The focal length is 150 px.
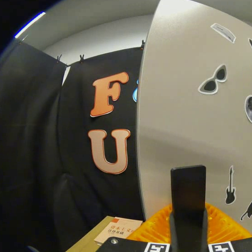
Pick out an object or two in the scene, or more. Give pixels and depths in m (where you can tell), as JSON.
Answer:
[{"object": "wooden table", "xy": [80, 250]}, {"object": "shoe cabinet door", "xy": [212, 122]}, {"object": "book", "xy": [118, 229], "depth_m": 0.518}]

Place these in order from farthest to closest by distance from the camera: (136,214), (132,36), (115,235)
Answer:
1. (132,36)
2. (136,214)
3. (115,235)

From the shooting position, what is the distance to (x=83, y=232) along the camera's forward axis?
77.2 cm

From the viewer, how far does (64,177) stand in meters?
0.893

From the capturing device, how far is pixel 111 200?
79.8 cm

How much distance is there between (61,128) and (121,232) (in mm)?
805

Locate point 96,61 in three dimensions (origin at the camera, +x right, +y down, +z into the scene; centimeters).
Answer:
(-28.7, -56.6, 106.4)

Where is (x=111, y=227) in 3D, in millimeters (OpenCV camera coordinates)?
(-126, 508, 540)

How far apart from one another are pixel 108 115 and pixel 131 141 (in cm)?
23.8

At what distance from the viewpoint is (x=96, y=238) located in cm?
45.5

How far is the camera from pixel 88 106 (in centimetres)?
95.9

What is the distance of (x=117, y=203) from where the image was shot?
77.8cm

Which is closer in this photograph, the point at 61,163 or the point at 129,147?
the point at 129,147

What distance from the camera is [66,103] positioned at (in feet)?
3.400

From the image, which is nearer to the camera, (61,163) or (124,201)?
(124,201)

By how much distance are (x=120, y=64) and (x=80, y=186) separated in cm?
93.2

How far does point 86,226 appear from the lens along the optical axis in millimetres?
809

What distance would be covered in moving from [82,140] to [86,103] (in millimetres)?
267
